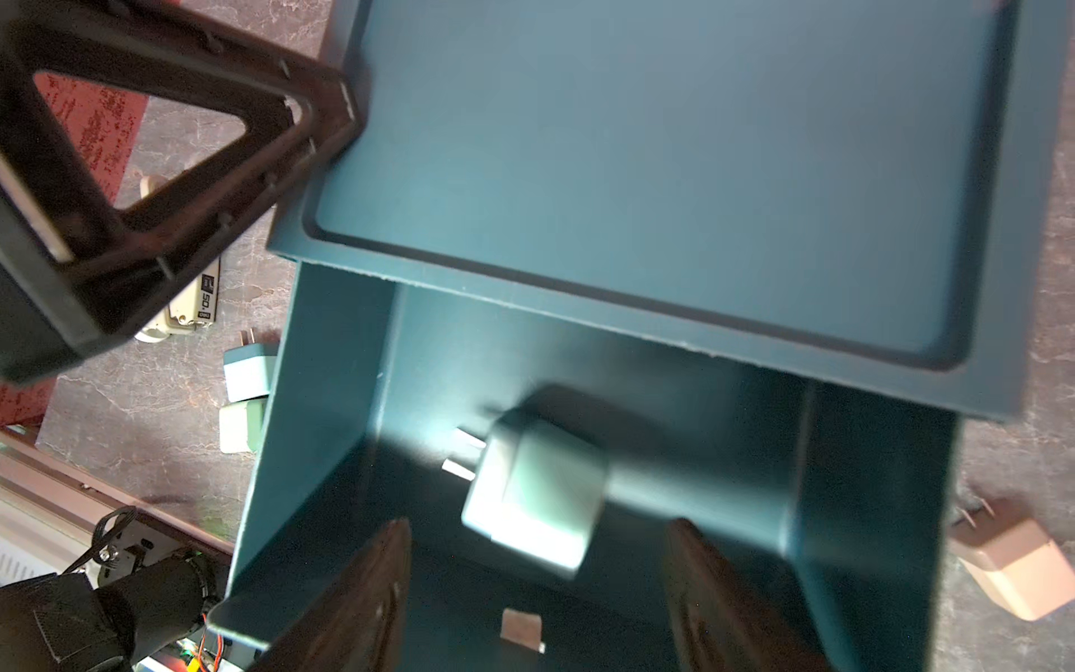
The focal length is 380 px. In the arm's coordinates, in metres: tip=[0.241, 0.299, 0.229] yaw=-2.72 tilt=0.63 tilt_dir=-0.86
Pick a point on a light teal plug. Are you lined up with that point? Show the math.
Light teal plug: at (536, 489)
Going straight down, the gripper lands at: (554, 499)
Error right in the image ≈ -0.007 m
Error up in the image ≈ 0.003 m
Image right, in the arm's axes = (cos(yaw), sin(yaw)) = (cos(-2.72), sin(-2.72)) = (-0.912, -0.409)
Image up, in the arm's axes = (-sin(yaw), cos(yaw)) = (0.409, -0.912)
Move = error right × image right + error up × image up = -0.007 × (-0.912, -0.409) + 0.003 × (0.409, -0.912) = (0.008, 0.000) m
Goal = tip + move = (0.241, 0.299) + (0.008, 0.000) = (0.249, 0.299) m
Distance to move = √(0.008² + 0.000²) = 0.008 m
Lined up (within 0.02 m)? 0.008 < 0.02, so yes
